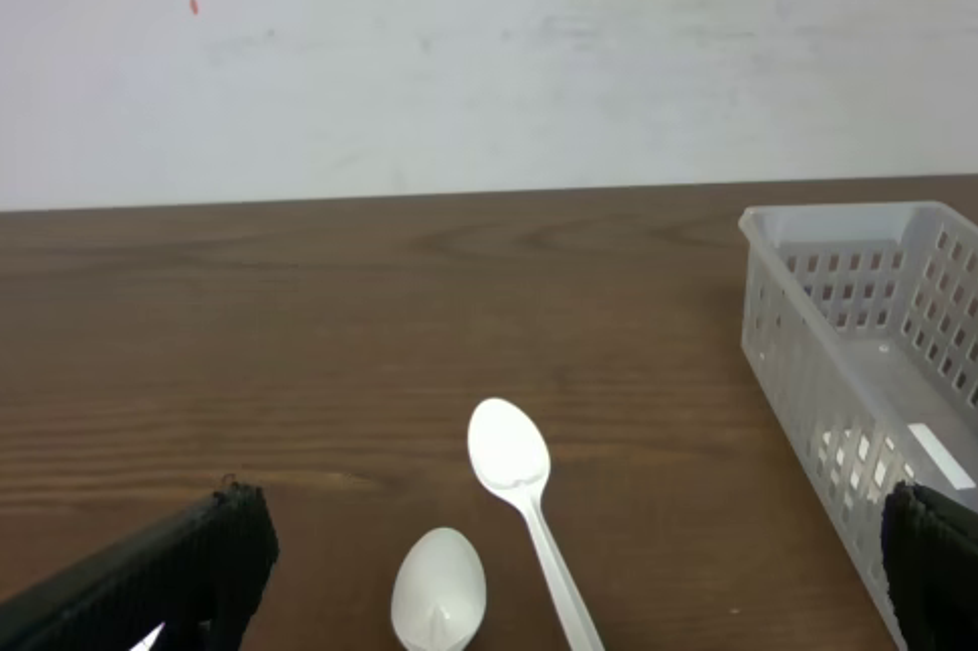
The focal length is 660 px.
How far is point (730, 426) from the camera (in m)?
0.352
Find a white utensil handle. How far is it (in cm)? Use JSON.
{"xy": [571, 609], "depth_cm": 26.0}
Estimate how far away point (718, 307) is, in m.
0.453
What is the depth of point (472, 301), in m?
0.456
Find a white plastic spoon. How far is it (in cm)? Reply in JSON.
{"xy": [436, 603], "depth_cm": 25.7}
